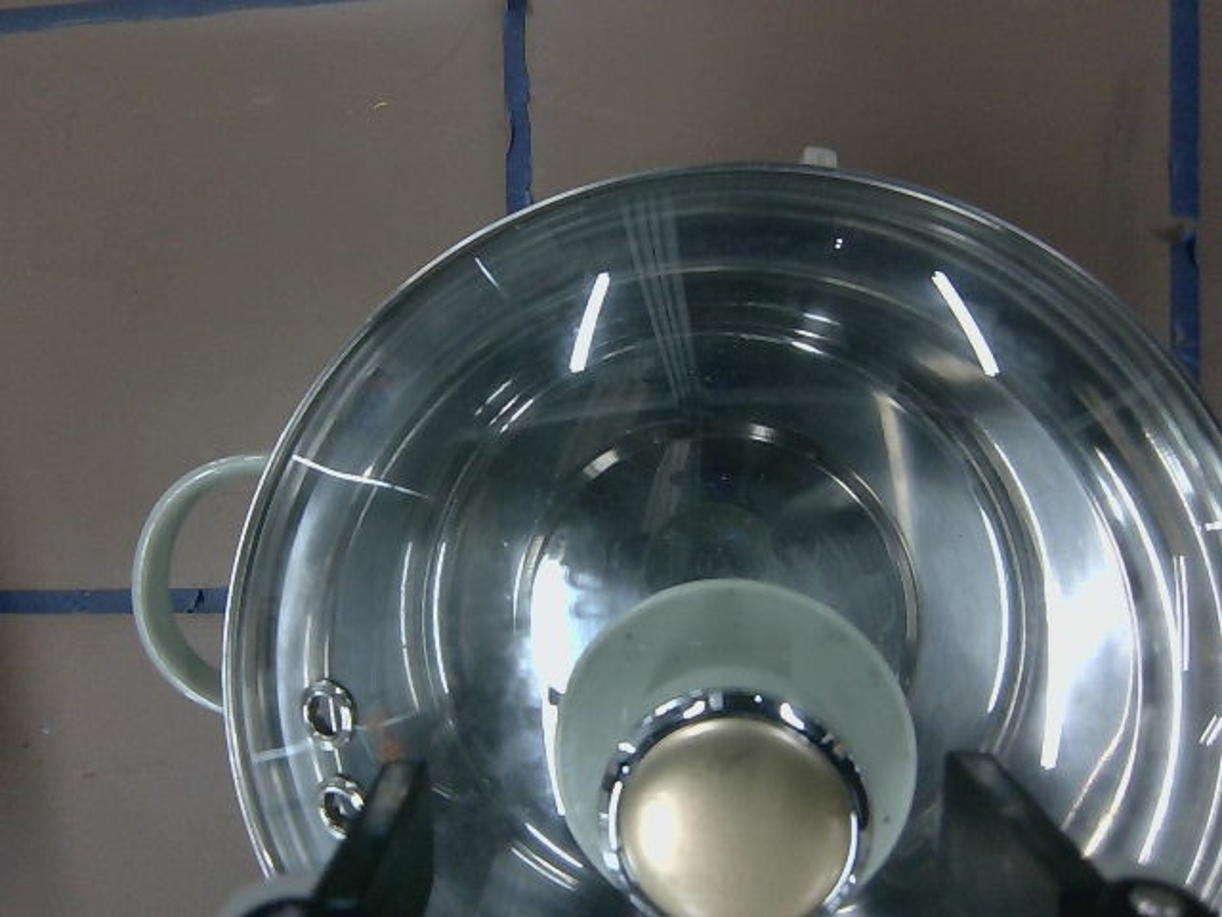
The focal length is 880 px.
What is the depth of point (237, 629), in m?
0.21
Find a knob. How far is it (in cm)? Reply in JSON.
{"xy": [743, 822], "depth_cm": 14.2}
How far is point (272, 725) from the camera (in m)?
0.21
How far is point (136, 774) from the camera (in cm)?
36.3
